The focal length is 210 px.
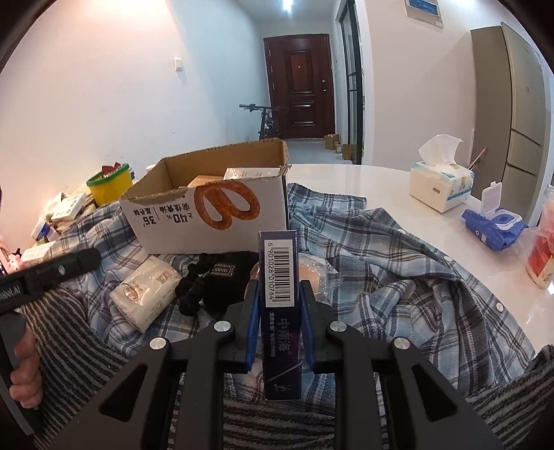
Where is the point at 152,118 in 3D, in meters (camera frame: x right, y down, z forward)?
(-0.667, -0.610, 0.893)

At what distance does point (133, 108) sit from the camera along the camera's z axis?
2.426 ft

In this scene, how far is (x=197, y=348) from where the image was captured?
0.205ft

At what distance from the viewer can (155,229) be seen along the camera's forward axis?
237mm

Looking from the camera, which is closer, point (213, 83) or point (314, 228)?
point (314, 228)

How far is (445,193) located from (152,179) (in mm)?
473

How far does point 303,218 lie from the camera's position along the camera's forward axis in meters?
0.280

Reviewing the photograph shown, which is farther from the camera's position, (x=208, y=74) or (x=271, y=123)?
(x=271, y=123)

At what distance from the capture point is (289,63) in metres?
3.002

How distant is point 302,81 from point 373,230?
4.047m

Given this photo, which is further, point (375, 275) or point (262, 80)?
point (262, 80)

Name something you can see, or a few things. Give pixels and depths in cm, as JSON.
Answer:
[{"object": "dark blue cigarette pack", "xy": [279, 305], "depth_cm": 10.2}, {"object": "worktop", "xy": [381, 183], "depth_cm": 39.4}, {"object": "black pouch", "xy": [222, 280], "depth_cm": 17.3}, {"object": "cardboard box", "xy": [208, 211], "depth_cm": 21.4}, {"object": "plaid shirt", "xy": [398, 263], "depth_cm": 19.0}]

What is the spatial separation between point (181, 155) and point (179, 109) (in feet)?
3.728

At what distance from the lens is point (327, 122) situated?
3.581m

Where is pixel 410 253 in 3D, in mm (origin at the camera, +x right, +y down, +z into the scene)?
(143, 24, 193)

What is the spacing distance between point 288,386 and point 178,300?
0.150m

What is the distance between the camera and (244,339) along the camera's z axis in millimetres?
71

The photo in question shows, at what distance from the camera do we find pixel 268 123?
222.4 cm
